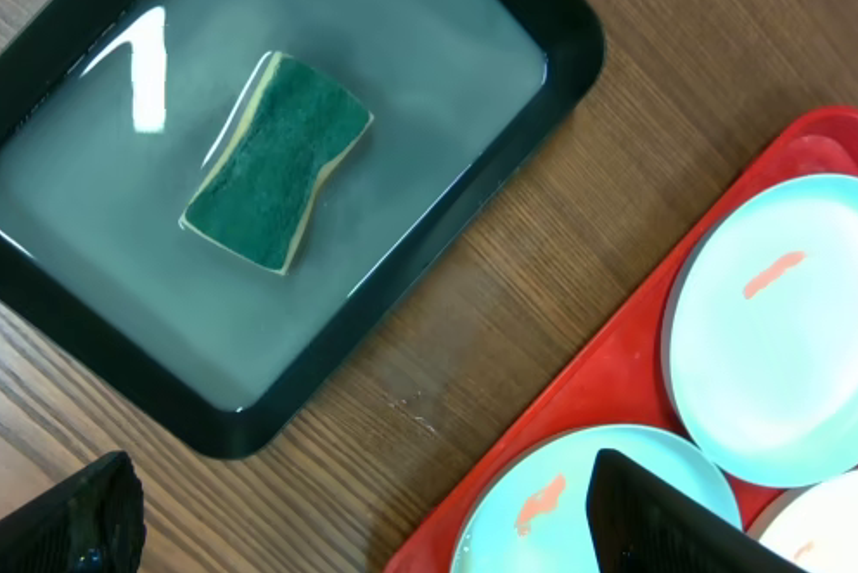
Prompt: Does the TCP fall short of the green sponge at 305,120 after 10 inches along its heading? Return a boolean.
Response: False

Prompt: Does the TCP fall short of the smeared plate at 789,359 after 20 inches along its heading? Return a boolean.
Response: False

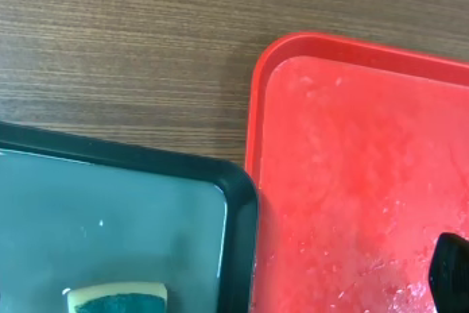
Prompt: Does the TCP fall short of the sponge after 6 inches along its heading? Return a boolean.
Response: False

Prompt: Does the TCP fall short of the tray at 95,211 after 4 inches along its heading? Return a boolean.
Response: True

